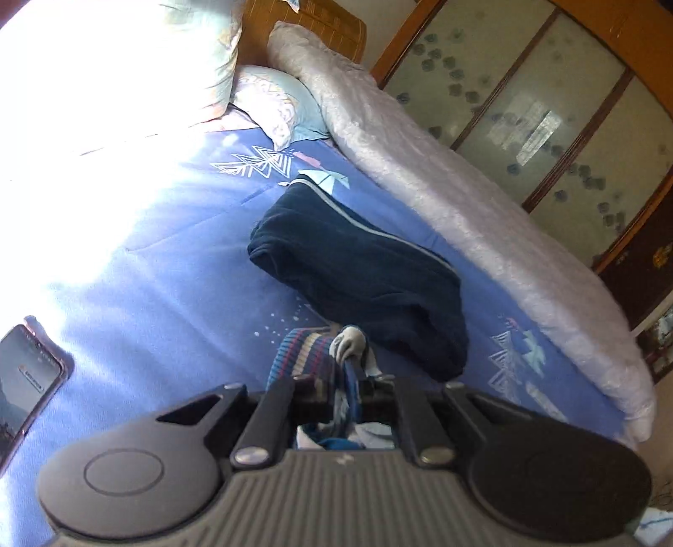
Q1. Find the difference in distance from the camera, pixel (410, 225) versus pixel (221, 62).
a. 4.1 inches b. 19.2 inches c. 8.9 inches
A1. c

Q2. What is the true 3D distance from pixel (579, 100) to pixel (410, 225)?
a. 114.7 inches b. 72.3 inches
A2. b

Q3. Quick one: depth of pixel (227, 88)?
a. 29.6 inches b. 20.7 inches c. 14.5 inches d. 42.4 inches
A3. b

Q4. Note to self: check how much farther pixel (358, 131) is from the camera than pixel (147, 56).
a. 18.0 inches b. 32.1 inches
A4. a

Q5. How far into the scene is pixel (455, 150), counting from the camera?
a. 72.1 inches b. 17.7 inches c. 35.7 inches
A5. a

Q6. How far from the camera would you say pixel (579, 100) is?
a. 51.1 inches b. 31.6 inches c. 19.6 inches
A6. a

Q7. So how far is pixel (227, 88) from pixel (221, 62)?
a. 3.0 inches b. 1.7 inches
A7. a

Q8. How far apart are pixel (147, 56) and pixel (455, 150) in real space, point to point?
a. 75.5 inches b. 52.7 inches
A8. a

